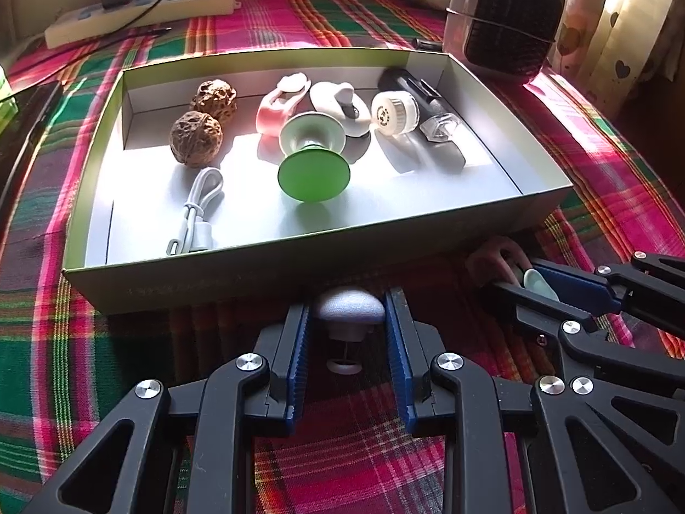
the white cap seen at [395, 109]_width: 29mm.
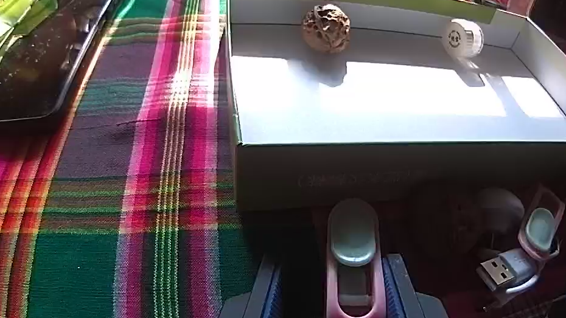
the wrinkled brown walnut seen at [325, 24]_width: 27mm.
